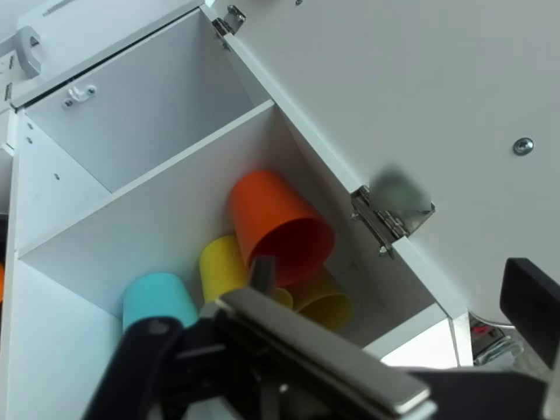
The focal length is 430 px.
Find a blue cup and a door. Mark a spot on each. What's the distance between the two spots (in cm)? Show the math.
Blue cup: pixel (160, 297), depth: about 38.3 cm
Door: pixel (518, 76), depth: about 23.0 cm
Difference across the image: about 28.8 cm
Depth difference = 38.3 - 23.0 = 15.3 cm
Straight-line distance = sqrt(difference across the image^2 + depth difference^2) = sqrt(28.8^2 + 15.3^2) = 32.6 cm
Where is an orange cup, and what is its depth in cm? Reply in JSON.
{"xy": [275, 215], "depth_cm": 33.3}
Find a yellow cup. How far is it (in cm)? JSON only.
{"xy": [221, 268], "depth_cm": 38.2}
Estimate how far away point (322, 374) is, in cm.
8.2
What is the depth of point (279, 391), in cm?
9.1
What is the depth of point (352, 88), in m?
0.305
